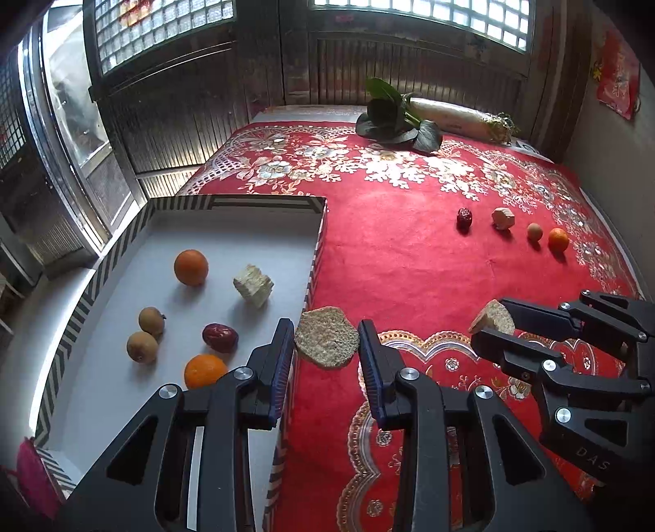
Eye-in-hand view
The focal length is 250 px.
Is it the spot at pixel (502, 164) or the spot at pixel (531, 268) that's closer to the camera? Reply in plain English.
Looking at the spot at pixel (502, 164) and the spot at pixel (531, 268), the camera sits closer to the spot at pixel (531, 268).

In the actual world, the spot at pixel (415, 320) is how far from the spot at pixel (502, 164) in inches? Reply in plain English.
The straight-line distance between the spot at pixel (415, 320) and the spot at pixel (502, 164) is 16.5 inches.

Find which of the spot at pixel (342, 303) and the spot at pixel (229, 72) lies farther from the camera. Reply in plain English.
When the spot at pixel (342, 303) and the spot at pixel (229, 72) are compared by camera distance, the farther is the spot at pixel (229, 72).

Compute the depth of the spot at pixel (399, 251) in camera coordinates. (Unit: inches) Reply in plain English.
The range from the camera to the spot at pixel (399, 251) is 9.5 inches.

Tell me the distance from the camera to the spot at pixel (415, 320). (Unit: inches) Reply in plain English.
The spot at pixel (415, 320) has a depth from the camera of 7.6 inches.

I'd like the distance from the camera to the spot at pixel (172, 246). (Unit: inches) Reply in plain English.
The range from the camera to the spot at pixel (172, 246) is 9.7 inches.

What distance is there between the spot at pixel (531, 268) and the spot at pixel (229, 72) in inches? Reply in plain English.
The spot at pixel (531, 268) and the spot at pixel (229, 72) are 33.2 inches apart.

